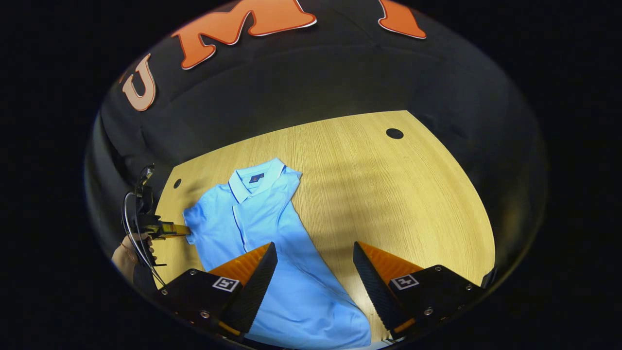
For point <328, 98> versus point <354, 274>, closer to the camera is point <354, 274>.
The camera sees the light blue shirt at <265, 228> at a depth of two hundred ninety-seven millimetres.
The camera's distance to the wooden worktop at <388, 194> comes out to two hundred ninety-one millimetres.
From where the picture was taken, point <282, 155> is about four hundred forty-three millimetres away.
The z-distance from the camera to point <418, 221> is two hundred thirty-seven millimetres.
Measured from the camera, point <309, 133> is four hundred eighty-four millimetres away.
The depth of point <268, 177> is three hundred eighty-six millimetres.
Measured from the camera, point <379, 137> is four hundred four millimetres away.
